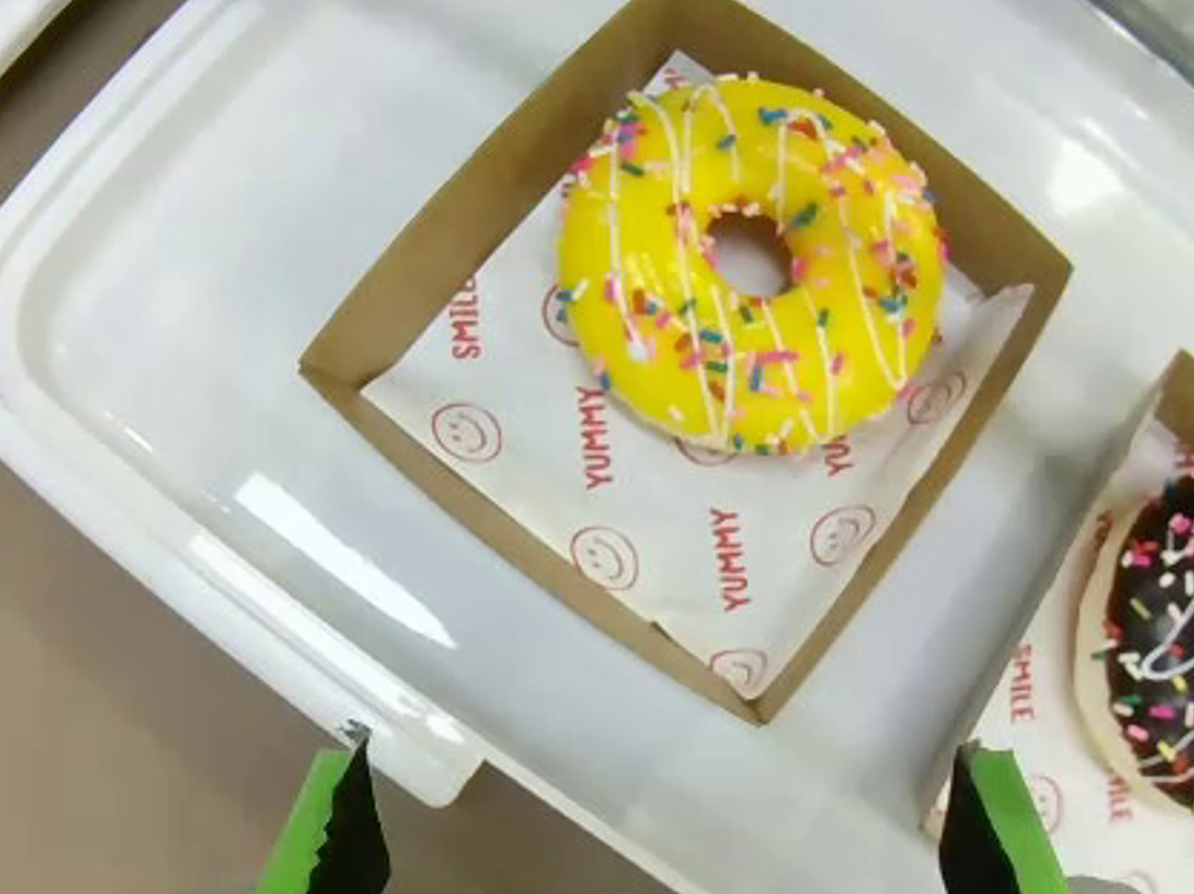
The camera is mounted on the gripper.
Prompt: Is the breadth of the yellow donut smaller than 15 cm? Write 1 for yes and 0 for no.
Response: 1

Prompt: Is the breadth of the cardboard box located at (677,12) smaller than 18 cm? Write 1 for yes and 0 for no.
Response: 1

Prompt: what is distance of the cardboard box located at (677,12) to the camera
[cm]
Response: 25.0

